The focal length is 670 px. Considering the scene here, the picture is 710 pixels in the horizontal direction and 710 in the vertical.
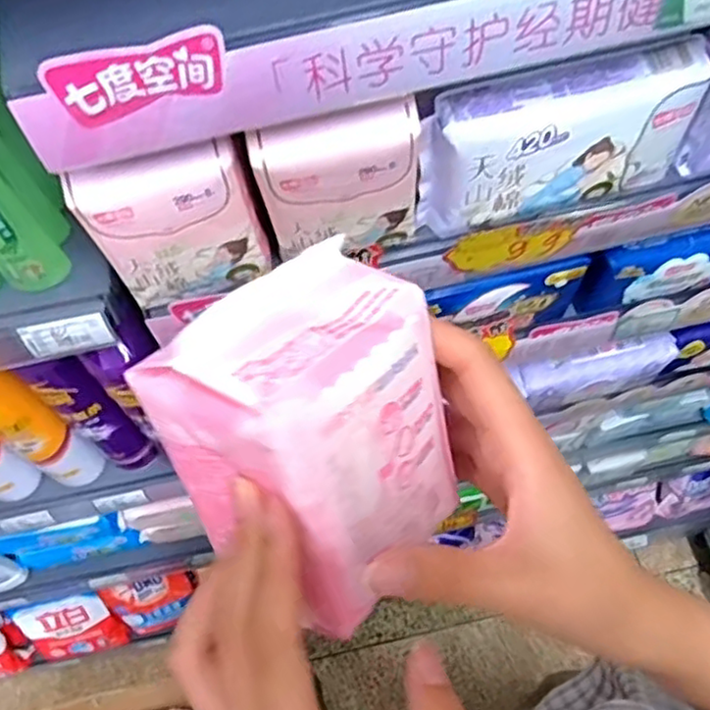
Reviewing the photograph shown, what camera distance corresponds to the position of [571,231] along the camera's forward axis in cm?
51.0

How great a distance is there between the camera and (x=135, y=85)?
1.153ft

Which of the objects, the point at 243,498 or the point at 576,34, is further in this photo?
the point at 576,34

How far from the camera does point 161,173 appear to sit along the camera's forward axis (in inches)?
15.79

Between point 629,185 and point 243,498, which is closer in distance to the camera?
point 243,498

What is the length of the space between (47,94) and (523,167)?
279mm

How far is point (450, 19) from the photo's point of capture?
1.191ft

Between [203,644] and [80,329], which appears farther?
[80,329]

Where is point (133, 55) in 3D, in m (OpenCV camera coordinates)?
(-0.102, -0.134, 0.343)

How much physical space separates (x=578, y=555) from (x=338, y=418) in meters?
0.098

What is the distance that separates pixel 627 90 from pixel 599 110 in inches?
0.73

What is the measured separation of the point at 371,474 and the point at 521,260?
358mm

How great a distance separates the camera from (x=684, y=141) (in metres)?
0.524

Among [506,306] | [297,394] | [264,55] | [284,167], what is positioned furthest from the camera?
[506,306]

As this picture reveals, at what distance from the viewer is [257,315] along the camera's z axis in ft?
0.724

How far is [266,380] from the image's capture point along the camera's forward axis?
202 millimetres

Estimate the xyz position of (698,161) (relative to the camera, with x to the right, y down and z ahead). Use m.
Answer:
(0.255, -0.137, 0.526)

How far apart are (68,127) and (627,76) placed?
0.323 meters

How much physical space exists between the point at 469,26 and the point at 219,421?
0.856ft

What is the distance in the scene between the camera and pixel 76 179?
15.57 inches

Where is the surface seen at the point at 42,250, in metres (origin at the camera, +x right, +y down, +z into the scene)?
(-0.209, -0.065, 0.476)

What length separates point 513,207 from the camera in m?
0.498

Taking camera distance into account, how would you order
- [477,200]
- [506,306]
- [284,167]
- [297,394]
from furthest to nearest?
[506,306], [477,200], [284,167], [297,394]
